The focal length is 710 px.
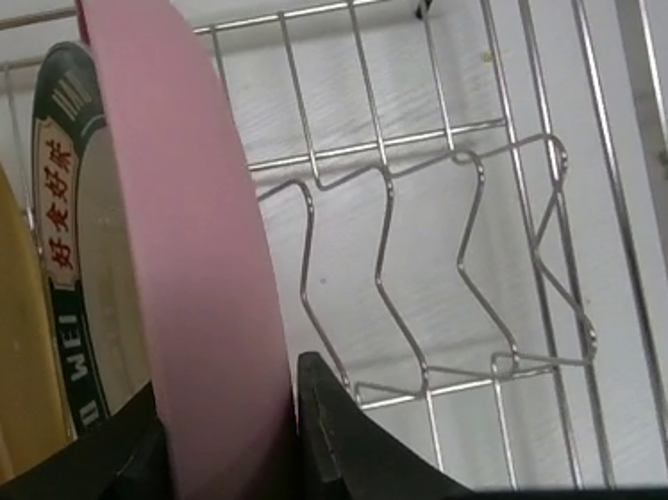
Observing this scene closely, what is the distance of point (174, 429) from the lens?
0.099 m

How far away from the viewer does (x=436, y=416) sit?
32.9 cm

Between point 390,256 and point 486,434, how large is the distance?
0.095 m

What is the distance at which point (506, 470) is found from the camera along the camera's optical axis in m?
0.333

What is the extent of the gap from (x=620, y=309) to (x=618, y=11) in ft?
0.469

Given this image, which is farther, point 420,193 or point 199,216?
point 420,193

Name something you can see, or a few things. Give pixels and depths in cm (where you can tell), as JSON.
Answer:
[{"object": "rack", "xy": [484, 254], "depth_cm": 33.6}, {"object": "pink plate", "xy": [208, 308], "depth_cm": 10.6}, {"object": "white dark-rimmed plate", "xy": [77, 290]}]

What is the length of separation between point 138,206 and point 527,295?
26.4cm

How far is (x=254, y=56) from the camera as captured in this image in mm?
326

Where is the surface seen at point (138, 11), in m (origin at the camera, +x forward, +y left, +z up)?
(0.121, 0.034, 0.041)

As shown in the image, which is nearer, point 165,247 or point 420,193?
point 165,247

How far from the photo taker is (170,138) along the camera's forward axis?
11.2cm

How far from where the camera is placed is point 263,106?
12.80 inches

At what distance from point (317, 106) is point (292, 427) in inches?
9.17

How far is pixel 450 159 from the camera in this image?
13.21 inches

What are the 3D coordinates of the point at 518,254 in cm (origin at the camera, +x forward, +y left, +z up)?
(33.8, -8.5, -0.2)

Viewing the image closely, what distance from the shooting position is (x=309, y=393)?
11.5cm
